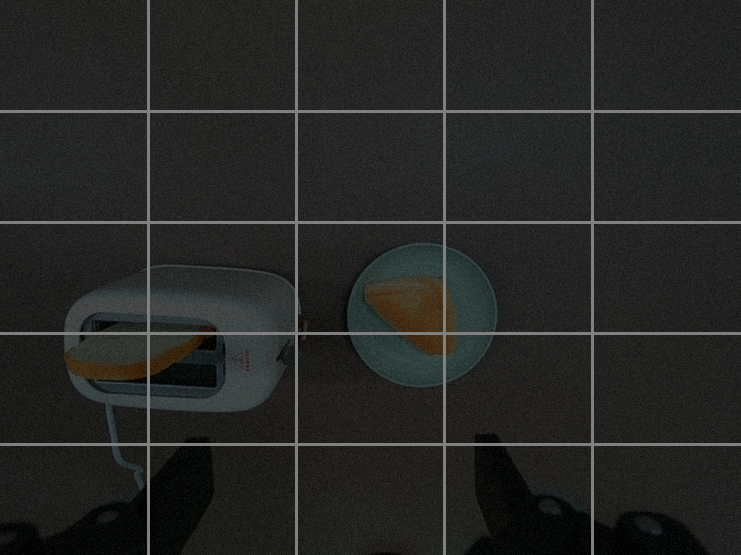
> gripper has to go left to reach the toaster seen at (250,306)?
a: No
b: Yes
b
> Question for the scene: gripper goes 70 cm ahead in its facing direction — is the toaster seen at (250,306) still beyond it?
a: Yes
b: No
b
